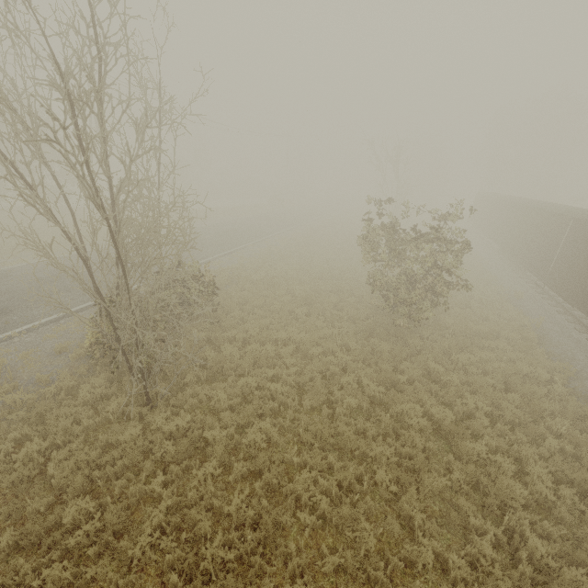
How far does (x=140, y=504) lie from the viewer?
603 centimetres

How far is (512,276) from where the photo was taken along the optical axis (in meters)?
21.4

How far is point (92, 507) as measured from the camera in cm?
569

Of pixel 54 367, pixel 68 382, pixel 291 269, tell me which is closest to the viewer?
pixel 68 382

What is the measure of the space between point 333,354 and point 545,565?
732cm

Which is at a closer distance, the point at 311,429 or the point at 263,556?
the point at 263,556

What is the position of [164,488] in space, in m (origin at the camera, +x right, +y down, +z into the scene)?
(-2.65, 3.98, 6.03)

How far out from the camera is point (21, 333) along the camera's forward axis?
419 inches

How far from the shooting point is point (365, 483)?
644cm

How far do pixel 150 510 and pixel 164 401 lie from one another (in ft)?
10.8

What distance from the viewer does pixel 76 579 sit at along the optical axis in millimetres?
4805

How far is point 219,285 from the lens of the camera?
16.0 metres

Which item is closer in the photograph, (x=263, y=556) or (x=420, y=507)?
(x=263, y=556)

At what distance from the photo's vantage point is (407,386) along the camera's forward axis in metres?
9.88

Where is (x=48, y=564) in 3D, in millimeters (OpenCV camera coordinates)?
(-4199, 4623, 5023)

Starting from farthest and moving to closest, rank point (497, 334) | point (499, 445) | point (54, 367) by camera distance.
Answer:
1. point (497, 334)
2. point (54, 367)
3. point (499, 445)

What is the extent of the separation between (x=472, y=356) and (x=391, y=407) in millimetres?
4539

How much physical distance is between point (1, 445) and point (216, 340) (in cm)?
640

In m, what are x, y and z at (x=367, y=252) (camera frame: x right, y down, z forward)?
(3.11, -1.76, 12.37)

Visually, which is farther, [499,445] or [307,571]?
[499,445]
